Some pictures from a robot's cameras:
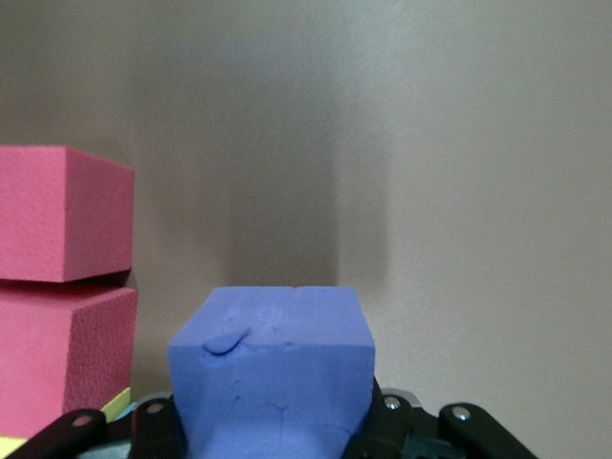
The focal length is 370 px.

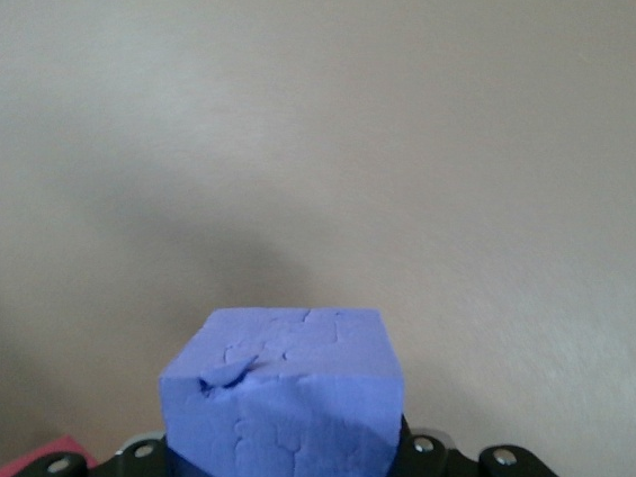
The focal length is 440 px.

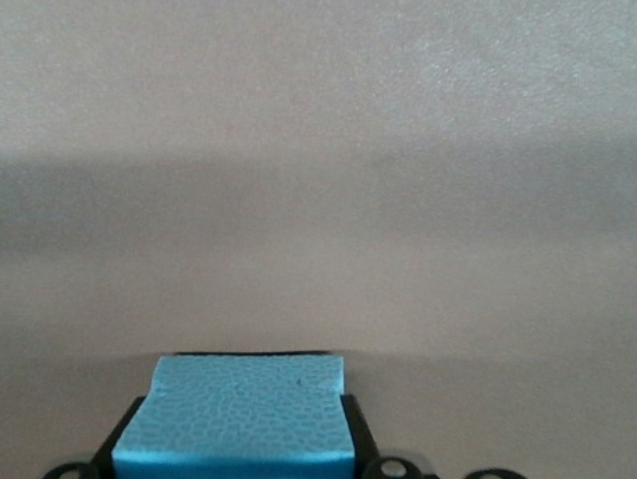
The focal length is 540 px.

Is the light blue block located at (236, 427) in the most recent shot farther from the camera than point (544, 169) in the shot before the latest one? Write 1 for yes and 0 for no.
0
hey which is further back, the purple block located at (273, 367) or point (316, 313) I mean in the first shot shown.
point (316, 313)
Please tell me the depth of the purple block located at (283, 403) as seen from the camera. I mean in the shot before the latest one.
roughly 105 millimetres
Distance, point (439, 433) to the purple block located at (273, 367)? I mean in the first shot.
roughly 51 millimetres
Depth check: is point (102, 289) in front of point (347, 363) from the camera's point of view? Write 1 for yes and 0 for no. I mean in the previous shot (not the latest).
0
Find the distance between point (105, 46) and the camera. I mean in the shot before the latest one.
roughly 309 millimetres
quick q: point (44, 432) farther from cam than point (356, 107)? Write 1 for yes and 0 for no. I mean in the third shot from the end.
0
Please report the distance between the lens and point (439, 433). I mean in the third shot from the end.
roughly 105 millimetres
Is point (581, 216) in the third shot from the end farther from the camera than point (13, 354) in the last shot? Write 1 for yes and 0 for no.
1
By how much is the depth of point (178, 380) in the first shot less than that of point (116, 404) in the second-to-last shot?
180 millimetres
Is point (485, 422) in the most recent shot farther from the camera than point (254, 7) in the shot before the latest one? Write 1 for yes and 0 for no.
0
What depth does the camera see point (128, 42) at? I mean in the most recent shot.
roughly 156 millimetres
